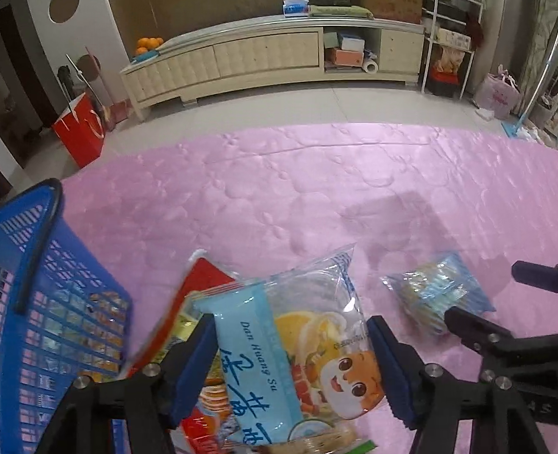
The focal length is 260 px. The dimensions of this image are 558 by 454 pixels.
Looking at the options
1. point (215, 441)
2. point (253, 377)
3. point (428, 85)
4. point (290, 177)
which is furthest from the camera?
point (428, 85)

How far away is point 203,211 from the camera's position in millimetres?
263

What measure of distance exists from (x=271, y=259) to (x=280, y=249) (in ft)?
0.041

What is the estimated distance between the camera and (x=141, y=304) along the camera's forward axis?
207mm

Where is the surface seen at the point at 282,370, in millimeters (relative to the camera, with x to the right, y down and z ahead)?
(1, 59, 96)

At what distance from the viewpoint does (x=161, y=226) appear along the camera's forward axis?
10.21 inches

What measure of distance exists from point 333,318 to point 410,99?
1.521m

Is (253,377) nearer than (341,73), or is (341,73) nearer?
(253,377)

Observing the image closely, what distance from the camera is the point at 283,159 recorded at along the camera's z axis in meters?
0.296

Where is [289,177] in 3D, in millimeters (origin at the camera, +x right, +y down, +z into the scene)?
(11, -53, 277)

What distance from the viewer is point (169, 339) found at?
164mm

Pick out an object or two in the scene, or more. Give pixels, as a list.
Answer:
- blue plastic mesh basket (24,304)
- clear-and-light-blue cartoon snack bag (308,346)

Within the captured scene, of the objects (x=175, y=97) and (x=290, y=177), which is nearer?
(x=290, y=177)

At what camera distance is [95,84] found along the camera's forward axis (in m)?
1.343

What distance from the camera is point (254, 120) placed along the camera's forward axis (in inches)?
46.20

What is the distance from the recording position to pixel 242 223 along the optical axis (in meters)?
0.248

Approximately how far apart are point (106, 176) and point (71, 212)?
79 mm

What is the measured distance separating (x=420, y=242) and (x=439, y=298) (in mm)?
71
